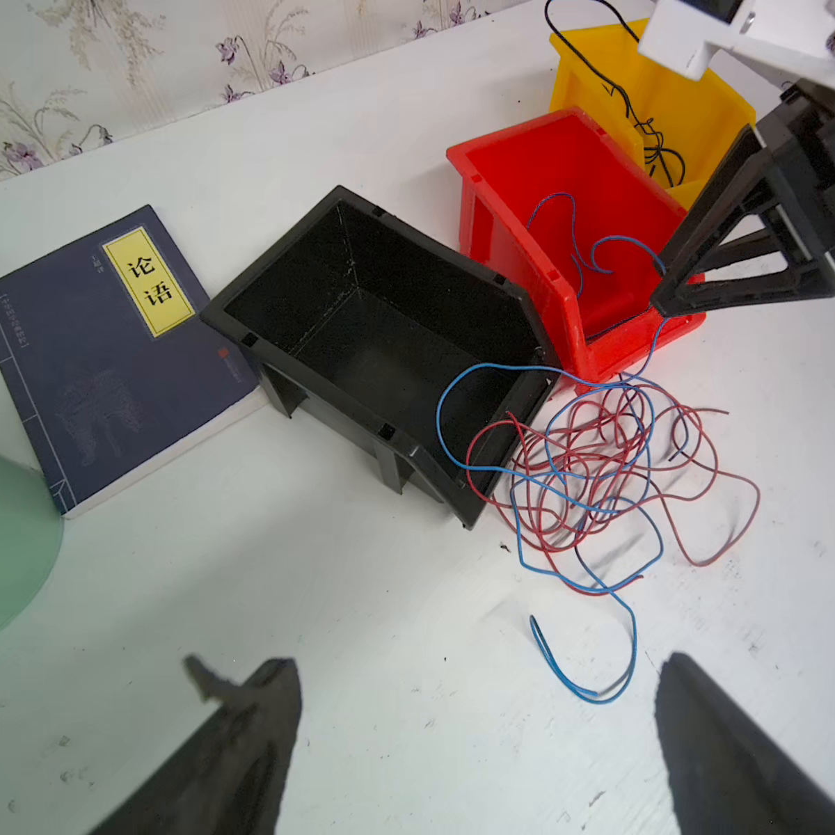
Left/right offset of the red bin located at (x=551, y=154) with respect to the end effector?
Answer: right: 5.7 cm
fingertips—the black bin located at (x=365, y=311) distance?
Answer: 29.6 cm
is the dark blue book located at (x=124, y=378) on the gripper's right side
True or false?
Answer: false
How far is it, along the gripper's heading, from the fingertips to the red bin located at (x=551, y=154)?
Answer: 35.8 cm
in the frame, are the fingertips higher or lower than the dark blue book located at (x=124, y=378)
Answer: lower
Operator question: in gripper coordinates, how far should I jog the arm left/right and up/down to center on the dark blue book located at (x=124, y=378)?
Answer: left: 23.2 cm, down: 3.2 cm
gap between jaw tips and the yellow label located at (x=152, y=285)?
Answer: 36.2 cm
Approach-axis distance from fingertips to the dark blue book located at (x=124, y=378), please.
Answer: 22.0 cm
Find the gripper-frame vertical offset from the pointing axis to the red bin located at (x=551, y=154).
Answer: up: 9.0 cm
